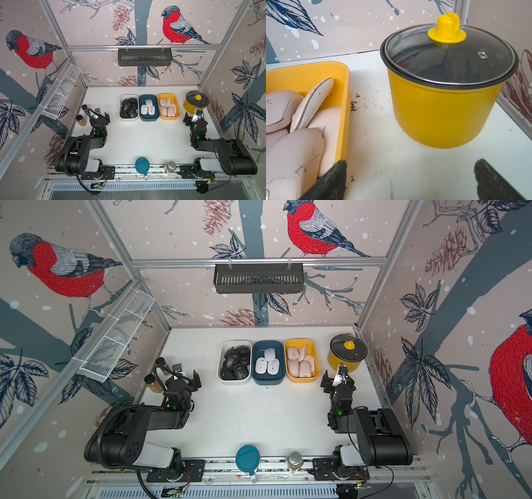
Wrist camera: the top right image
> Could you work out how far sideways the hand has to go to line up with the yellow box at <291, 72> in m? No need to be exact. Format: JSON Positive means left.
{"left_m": 0.22}
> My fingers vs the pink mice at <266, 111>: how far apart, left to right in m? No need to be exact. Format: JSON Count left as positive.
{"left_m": 0.20}
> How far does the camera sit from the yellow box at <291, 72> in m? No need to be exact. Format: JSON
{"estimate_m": 0.28}
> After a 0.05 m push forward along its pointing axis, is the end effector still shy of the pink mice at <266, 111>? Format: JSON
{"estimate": true}
